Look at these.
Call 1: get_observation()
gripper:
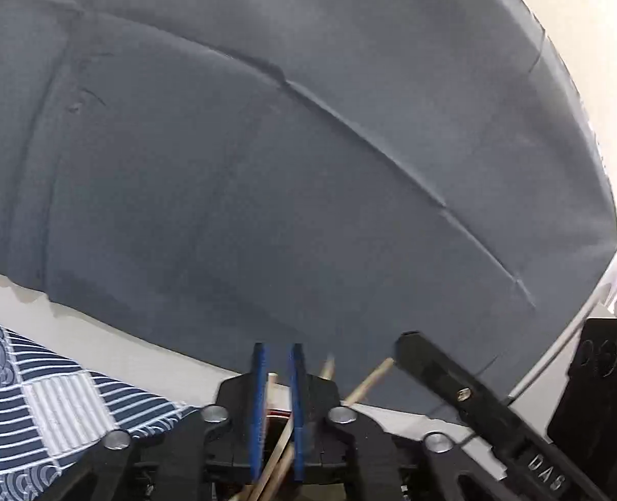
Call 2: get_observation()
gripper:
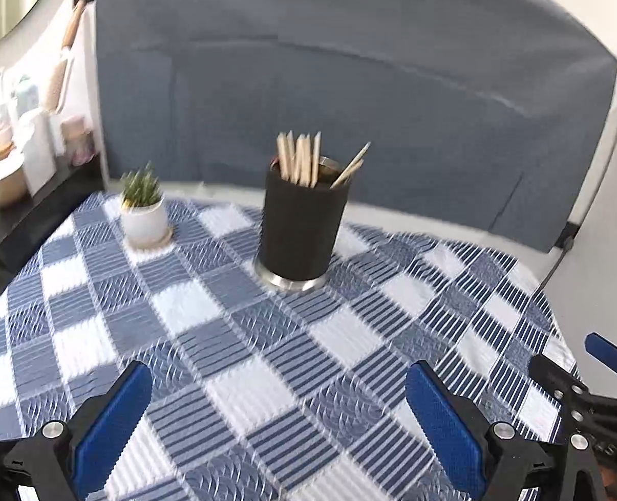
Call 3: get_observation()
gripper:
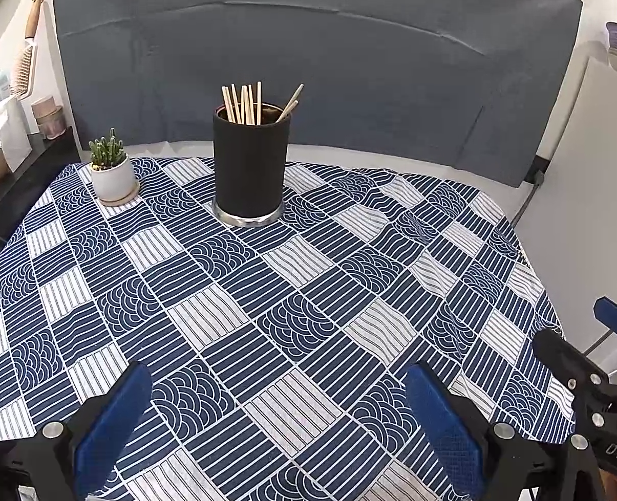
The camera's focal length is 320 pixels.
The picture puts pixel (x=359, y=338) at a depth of 360 mm.
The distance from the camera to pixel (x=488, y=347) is 375 mm.
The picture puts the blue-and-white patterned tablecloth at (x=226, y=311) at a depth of 358 mm.
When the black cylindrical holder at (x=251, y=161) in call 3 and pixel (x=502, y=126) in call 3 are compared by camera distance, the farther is pixel (x=502, y=126) in call 3.
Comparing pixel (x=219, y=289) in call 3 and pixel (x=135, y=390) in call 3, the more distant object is pixel (x=219, y=289) in call 3.
